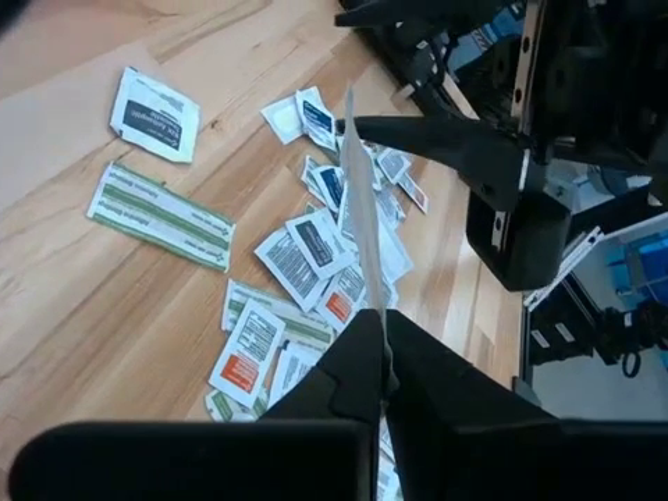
Check: pixel column 189, row 146 nearer than 40 centimetres to camera? Yes or no?
yes

Say the depth of pixel column 664, row 160.
13.6 centimetres

What's the distance to pixel column 60, row 221 from the camera position?
22.7 centimetres

